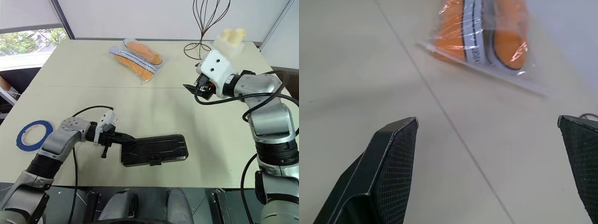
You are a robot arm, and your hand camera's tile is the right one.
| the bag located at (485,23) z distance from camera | 37 cm |
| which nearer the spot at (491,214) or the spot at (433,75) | the spot at (491,214) |
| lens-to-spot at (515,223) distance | 29 cm |
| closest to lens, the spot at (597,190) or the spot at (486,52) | the spot at (597,190) |
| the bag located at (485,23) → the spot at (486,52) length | 4 cm |
